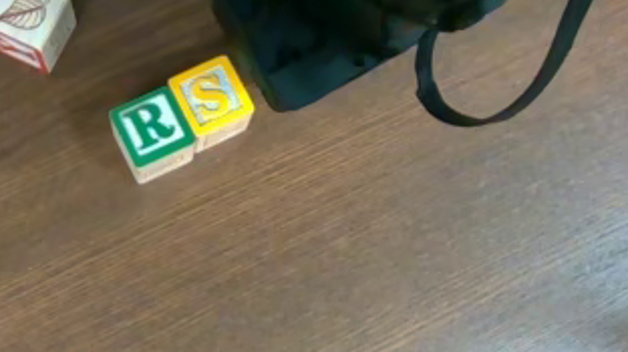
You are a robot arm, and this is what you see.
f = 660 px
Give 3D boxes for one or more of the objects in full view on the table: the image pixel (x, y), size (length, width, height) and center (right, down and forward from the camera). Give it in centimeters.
- wooden letter block: [151, 131]; [3.3, 3.1, 3.1]; [-7.5, -1.7, 30.2] cm

